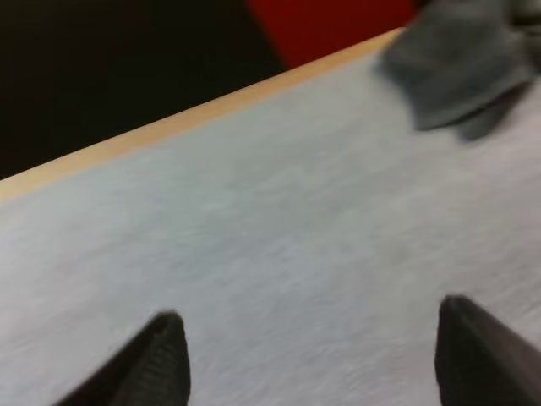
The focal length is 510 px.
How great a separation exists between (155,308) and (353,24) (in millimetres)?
602

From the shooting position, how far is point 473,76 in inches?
22.21

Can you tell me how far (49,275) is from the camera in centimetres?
48.7

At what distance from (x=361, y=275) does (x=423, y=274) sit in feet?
0.172

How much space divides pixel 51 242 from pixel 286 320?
258 millimetres

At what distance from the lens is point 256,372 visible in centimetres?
39.6

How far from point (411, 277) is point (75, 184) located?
375 mm

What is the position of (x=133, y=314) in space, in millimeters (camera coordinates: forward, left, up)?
(445, 128, -88)

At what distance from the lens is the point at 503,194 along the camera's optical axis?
49.2 cm

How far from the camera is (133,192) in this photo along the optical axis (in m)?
0.554

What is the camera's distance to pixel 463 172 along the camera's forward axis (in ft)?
1.698

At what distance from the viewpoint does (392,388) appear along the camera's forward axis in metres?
0.377

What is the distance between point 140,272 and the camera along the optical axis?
1.560 ft

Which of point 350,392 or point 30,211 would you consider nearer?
point 350,392

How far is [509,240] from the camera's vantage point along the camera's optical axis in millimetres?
454

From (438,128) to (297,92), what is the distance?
0.182m

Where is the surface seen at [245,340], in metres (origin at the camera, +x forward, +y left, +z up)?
(0.416, 0.030, -0.103)

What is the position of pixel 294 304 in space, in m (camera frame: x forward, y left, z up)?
(0.433, -0.010, -0.078)

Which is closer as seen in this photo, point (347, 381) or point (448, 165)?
point (347, 381)

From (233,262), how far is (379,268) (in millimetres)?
131
